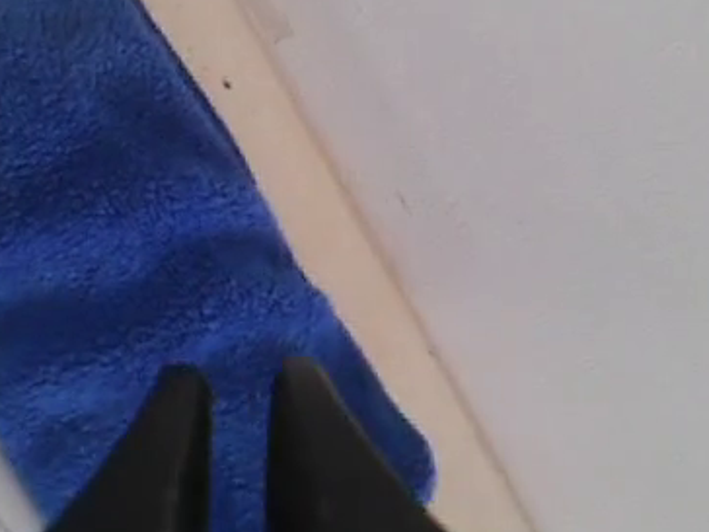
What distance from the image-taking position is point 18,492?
0.584 ft

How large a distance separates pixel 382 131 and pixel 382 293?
4.1 centimetres

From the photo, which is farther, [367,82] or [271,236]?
[367,82]

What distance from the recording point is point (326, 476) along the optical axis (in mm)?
91

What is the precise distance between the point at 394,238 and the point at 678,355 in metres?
0.07

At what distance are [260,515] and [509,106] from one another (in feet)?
0.30

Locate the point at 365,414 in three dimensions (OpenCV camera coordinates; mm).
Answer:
(2, 28, 189)

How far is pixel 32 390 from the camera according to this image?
0.16m

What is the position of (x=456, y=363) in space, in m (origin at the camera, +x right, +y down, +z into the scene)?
(0.026, 0.025, 0.255)

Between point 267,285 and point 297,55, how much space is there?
0.08 m

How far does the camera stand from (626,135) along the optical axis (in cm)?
18.1

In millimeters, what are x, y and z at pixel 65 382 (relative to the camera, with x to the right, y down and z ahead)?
(-47, 19, 155)

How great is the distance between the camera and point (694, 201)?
18.0cm

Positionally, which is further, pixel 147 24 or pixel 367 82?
pixel 367 82

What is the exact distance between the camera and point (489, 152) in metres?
0.21

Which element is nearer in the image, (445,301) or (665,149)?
(665,149)

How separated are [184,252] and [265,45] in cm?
8.0

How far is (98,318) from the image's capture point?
0.15 meters

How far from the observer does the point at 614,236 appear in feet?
0.65

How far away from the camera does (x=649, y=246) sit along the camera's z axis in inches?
7.66

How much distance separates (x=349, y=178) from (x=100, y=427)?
9.9 centimetres
